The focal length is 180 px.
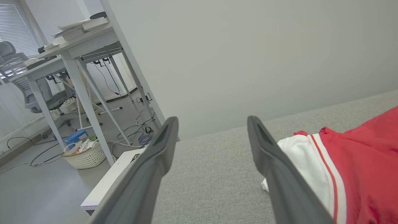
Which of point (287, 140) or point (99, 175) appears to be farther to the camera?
point (99, 175)

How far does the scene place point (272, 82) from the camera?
0.593 meters

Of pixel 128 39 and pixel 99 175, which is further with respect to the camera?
pixel 99 175

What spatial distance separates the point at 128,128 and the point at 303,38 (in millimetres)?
1670

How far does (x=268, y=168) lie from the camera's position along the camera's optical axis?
7.5 centimetres

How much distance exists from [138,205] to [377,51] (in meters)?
0.736

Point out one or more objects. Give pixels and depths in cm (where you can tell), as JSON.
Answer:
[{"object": "office chair", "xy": [9, 58]}, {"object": "basket", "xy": [84, 156], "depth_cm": 125.2}]

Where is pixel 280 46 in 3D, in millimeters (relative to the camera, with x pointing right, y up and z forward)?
(258, 205, 534)

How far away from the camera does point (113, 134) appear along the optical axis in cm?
171.2

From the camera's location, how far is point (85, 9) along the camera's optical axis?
2.350 m

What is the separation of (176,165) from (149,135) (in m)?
1.124

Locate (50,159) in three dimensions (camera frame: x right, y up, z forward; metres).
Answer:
(-1.548, -0.495, 1.811)

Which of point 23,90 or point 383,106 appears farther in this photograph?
point 23,90

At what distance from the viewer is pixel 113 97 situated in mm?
2792

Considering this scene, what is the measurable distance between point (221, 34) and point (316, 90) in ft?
1.234

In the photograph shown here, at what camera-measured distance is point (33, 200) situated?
1.244 meters

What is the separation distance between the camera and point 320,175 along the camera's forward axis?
22.4 cm

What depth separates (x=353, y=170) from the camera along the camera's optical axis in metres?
0.204
